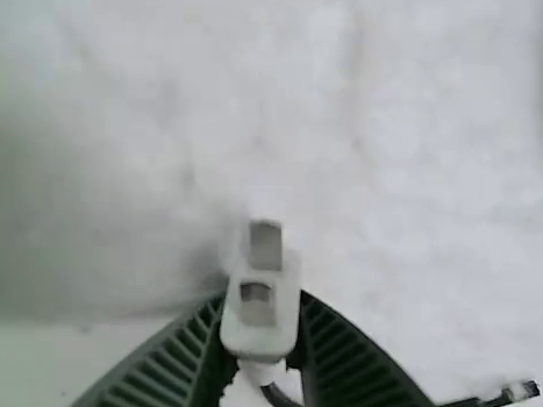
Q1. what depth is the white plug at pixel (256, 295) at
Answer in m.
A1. I'd estimate 0.112m.

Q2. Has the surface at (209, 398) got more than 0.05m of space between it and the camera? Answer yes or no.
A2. yes

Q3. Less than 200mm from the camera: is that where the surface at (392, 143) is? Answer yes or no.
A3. yes

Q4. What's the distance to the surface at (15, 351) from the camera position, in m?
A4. Maybe 0.131m.

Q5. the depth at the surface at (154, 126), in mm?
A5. Roughly 96mm from the viewpoint.

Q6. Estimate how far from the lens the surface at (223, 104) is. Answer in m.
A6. It's 0.096m away.

